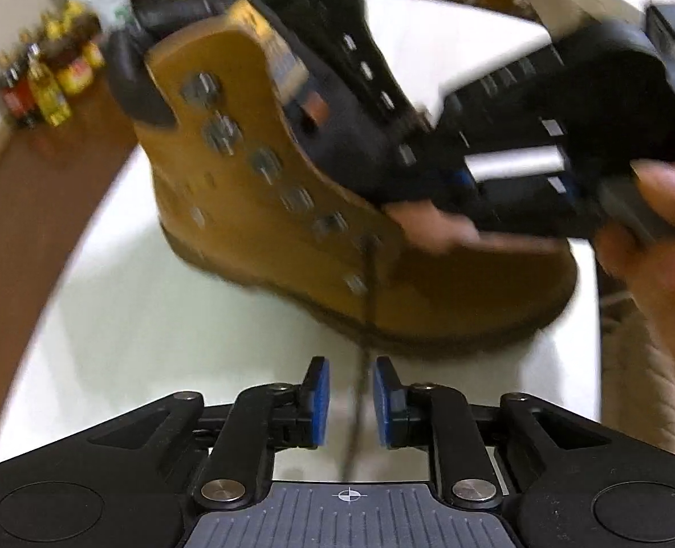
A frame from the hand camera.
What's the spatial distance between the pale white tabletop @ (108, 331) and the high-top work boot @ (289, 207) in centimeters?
17.8
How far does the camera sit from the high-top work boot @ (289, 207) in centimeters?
18.6
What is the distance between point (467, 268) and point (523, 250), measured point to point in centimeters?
3.7
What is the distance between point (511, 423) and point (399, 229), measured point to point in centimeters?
13.2
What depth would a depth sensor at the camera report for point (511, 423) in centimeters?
7.7
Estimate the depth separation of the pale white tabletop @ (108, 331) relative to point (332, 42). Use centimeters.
7.4
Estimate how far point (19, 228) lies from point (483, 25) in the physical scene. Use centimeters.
146.7
